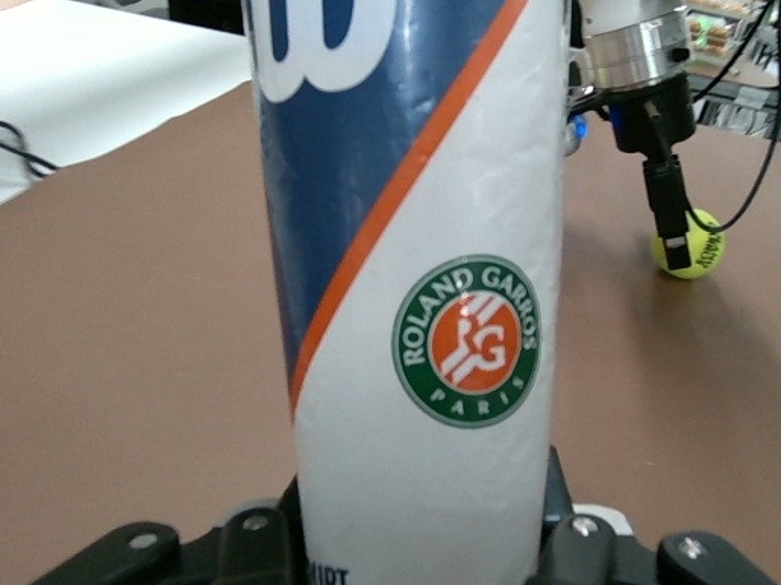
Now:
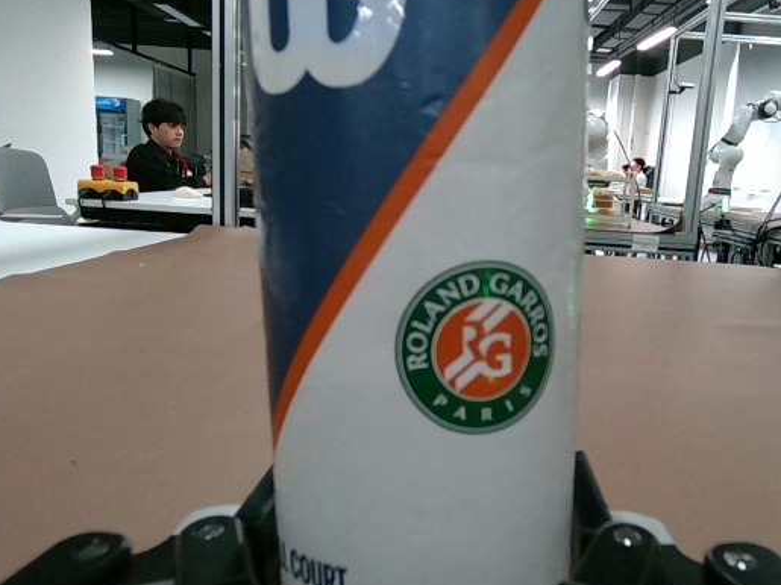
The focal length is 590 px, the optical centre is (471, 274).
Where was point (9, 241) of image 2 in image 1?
[137, 52]
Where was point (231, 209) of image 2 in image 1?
hidden
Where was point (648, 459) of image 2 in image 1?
[762, 447]
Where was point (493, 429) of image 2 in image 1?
moved
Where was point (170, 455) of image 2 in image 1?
hidden
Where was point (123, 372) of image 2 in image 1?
hidden
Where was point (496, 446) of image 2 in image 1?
moved
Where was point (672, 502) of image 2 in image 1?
out of view
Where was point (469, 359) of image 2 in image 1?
moved
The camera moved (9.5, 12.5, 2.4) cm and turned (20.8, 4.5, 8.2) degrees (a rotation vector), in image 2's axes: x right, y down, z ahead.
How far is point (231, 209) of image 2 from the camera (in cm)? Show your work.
Match in image 1: hidden, so can't triangulate
Estimated depth ≈ 116.4 cm
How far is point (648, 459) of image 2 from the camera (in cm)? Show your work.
Match in image 1: (762, 447)
Lens distortion: small
With the camera's turn undone = (762, 447) rotated by (-20.8, -4.5, -8.2) degrees = (793, 655)
Shift in y = 655 - 459 = 196 px
Pixels from centre = 655 - 274 = 381 px
Depth = (focal length · move down - pixels from centre · move ahead) / shift = (590 · 12.5 - 381 · 2.4) / 196 = (7375 - 914.4) / 196 = 6460.6 / 196 = 33.0 cm
